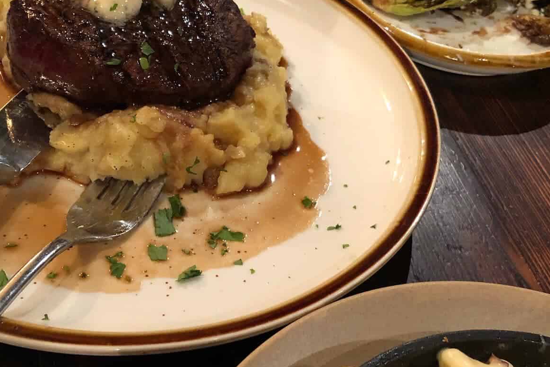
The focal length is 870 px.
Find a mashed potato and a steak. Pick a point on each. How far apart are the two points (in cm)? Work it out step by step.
Mashed potato: pixel (158, 130), depth ≈ 36.2 cm
Steak: pixel (125, 51), depth ≈ 36.4 cm
Gap in the image plane ≈ 3.6 cm
Depth gap = 36.4 - 36.2 = 0.2 cm
Distance = sqrt(gap in the image plane^2 + depth gap^2) = sqrt(3.6^2 + 0.2^2) = 3.6 cm
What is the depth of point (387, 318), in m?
0.30
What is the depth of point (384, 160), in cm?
38.4
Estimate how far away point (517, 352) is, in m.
0.27
